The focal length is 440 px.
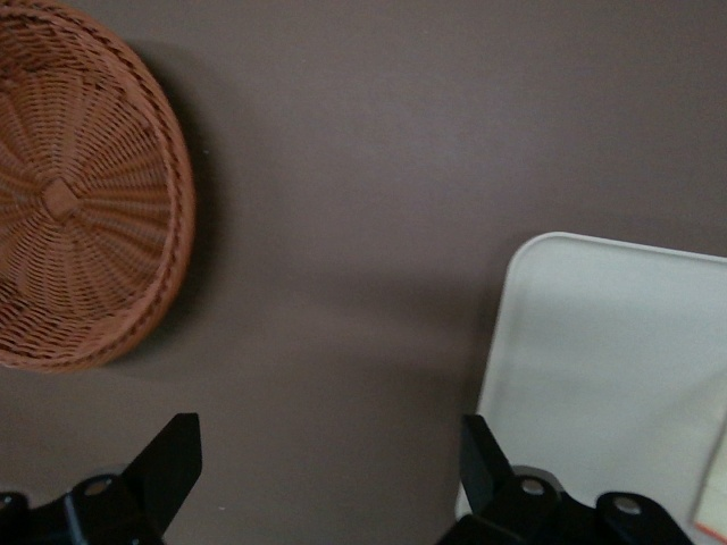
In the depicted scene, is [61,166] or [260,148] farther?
[61,166]

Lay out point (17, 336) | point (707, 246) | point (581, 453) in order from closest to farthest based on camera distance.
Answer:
point (707, 246) → point (581, 453) → point (17, 336)

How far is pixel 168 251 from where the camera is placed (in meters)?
0.328

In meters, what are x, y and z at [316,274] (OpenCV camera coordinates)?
(-0.042, -0.004, 0.367)

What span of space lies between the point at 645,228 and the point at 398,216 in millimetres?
179

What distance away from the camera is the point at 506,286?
33.7 centimetres

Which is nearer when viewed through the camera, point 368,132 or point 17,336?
point 368,132

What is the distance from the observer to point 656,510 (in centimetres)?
9.4

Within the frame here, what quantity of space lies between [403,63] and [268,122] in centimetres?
11.5

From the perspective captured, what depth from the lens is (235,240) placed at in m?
0.375

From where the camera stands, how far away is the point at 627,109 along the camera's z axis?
306 millimetres

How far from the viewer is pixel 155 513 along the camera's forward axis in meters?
0.116

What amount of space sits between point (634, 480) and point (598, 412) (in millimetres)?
62

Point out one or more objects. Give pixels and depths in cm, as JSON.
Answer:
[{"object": "basket", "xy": [68, 217], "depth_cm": 39.4}, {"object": "tray", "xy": [601, 341], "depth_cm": 33.2}]

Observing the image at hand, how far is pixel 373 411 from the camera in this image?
377 millimetres

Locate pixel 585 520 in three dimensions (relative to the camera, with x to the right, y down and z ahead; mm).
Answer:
(49, 55, 99)

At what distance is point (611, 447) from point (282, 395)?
0.272 m

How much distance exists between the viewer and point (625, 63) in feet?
0.989
